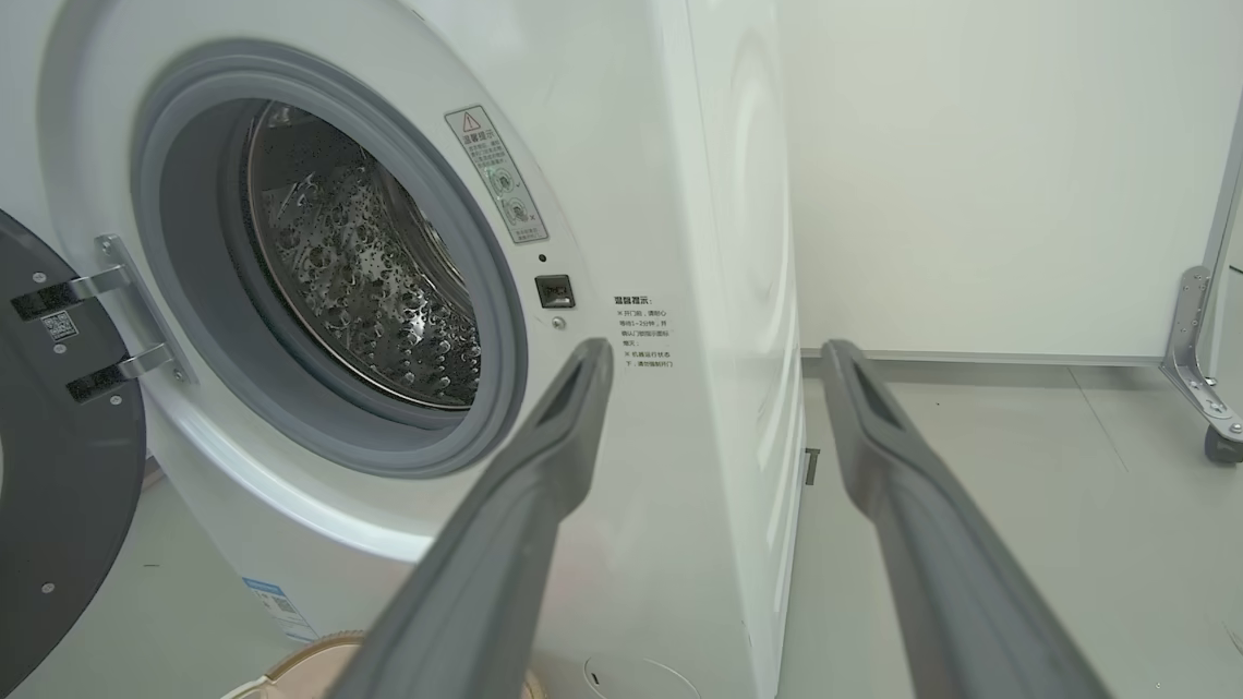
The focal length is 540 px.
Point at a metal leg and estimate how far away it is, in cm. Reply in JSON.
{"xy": [1231, 435], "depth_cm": 70.8}
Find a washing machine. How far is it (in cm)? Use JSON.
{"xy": [393, 135], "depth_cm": 31.4}
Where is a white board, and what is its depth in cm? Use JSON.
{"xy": [1017, 46], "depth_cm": 71.9}
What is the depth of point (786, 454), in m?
0.631
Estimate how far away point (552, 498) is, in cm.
7.9
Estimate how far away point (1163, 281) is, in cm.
81.4
